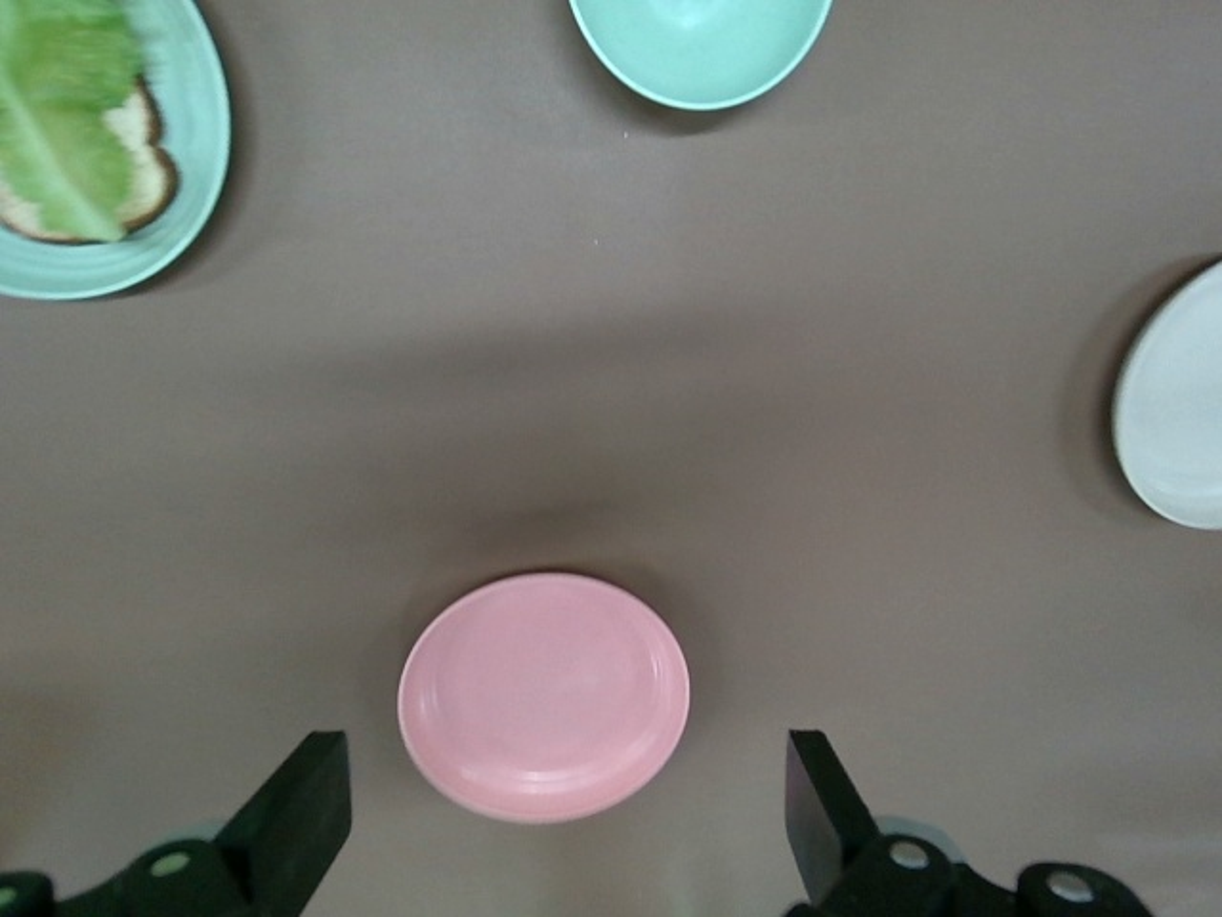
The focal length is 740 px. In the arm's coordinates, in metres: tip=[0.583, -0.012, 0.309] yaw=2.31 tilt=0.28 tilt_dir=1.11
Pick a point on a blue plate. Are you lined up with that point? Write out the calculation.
Blue plate: pixel (184, 75)
Spot straight below the gripper: (545, 394)
Offset right in the image ≈ -0.175 m
Offset up in the image ≈ 0.179 m
Image right, in the arm's axes = (cos(yaw), sin(yaw)) = (cos(2.31), sin(2.31)) = (-0.674, 0.739)
Image up, in the arm's axes = (-sin(yaw), cos(yaw)) = (-0.739, -0.674)
Move = offset right · image right + offset up · image up = -0.175 · (-0.674, 0.739) + 0.179 · (-0.739, -0.674) = (-0.014, -0.250) m
New position = tip + move = (0.583, -0.012) + (-0.014, -0.250) = (0.569, -0.262) m
Length of the move = √((-0.014)² + (-0.250)²) = 0.250 m
Lined up (within 0.02 m)? 0.250 ≥ 0.02, so no
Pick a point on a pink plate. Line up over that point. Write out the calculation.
Pink plate: pixel (545, 688)
Spot straight below the gripper: (545, 394)
Offset right in the image ≈ -0.012 m
Offset up in the image ≈ -0.211 m
Image right, in the arm's axes = (cos(yaw), sin(yaw)) = (cos(2.31), sin(2.31)) = (-0.674, 0.739)
Image up, in the arm's axes = (-sin(yaw), cos(yaw)) = (-0.739, -0.674)
Move = offset right · image right + offset up · image up = -0.012 · (-0.674, 0.739) + (-0.211) · (-0.739, -0.674) = (0.164, 0.133) m
New position = tip + move = (0.583, -0.012) + (0.164, 0.133) = (0.747, 0.121) m
Length of the move = √(0.164² + 0.133²) = 0.211 m
Lined up before the move (within 0.02 m)? 0.211 ≥ 0.02, so no
